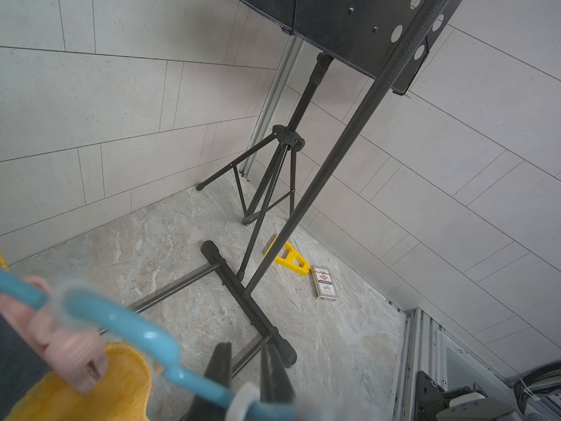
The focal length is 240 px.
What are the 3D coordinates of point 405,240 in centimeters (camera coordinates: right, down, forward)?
(36.1, 8.6, 74.7)

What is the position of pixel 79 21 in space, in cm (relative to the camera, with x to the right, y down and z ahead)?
(-24.6, -21.7, 26.6)

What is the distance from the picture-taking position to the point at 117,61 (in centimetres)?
32.7

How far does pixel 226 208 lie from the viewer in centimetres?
69.5

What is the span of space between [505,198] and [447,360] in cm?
43.1

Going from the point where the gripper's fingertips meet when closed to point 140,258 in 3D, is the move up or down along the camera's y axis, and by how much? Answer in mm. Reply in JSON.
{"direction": "down", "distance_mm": 42}

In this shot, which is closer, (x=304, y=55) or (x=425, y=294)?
(x=304, y=55)

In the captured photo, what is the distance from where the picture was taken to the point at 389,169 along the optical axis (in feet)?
2.306

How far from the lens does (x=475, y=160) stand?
0.615 m

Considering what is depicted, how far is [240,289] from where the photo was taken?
0.510 metres

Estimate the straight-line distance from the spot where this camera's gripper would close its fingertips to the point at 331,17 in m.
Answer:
0.388

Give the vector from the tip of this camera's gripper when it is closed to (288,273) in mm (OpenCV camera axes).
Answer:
(30, 108, 548)

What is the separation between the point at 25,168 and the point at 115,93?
168mm

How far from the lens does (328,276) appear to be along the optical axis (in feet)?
2.242

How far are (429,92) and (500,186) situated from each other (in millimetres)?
258

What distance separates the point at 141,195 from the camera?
53.1cm

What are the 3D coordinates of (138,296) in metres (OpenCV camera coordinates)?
(-0.273, 0.156, 0.413)

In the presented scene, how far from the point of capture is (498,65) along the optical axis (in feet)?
1.798

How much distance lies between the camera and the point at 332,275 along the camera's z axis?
715 millimetres

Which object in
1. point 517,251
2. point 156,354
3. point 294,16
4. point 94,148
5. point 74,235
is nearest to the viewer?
point 156,354

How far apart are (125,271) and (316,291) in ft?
1.513

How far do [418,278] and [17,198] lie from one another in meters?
0.958

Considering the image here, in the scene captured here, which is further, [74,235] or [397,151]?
[397,151]

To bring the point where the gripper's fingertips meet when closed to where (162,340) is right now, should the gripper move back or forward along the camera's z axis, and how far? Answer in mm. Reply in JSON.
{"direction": "back", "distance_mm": 34}

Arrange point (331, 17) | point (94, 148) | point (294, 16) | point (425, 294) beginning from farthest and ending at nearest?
point (425, 294)
point (94, 148)
point (331, 17)
point (294, 16)

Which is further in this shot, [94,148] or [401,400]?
[401,400]

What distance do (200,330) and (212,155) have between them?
0.448m
